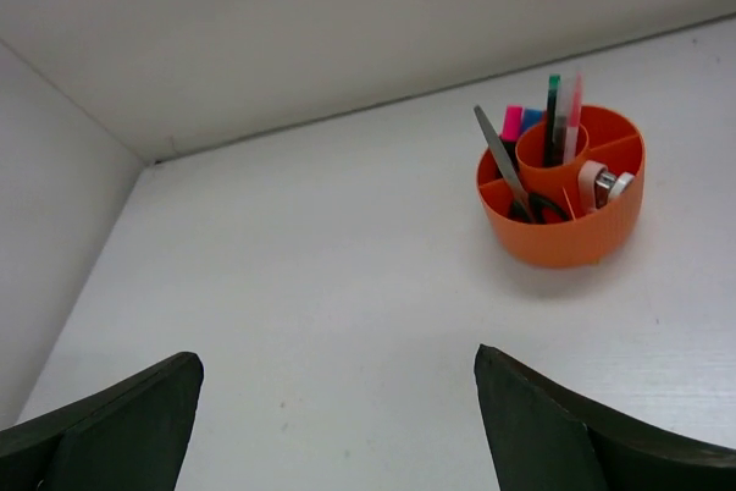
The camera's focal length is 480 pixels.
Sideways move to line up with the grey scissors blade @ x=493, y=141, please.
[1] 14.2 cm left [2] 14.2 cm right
[2]
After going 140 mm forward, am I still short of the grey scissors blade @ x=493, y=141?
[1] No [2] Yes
[2]
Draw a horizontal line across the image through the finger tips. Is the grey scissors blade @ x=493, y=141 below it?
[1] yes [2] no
[2]
